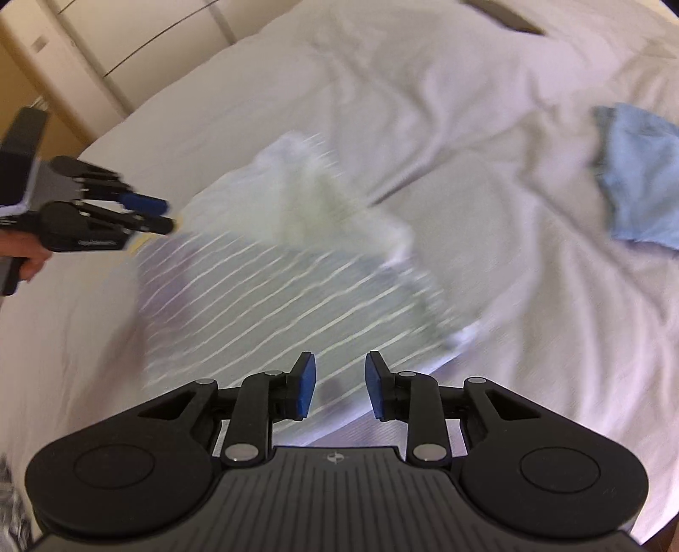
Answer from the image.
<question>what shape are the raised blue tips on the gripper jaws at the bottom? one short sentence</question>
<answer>They're narrow upright tabs that taper toward the top.</answer>
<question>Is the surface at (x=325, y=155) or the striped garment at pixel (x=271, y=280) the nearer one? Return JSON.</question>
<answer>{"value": "striped garment at pixel (x=271, y=280)"}</answer>
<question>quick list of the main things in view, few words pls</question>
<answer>two black grippers, striped cloth, blue cloth, pale sheet, part of a hand</answer>
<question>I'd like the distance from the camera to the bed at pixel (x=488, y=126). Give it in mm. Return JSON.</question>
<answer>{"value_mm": 285}</answer>
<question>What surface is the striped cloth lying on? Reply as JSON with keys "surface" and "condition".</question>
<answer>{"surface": "bed with a pale sheet", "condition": "wrinkled"}</answer>
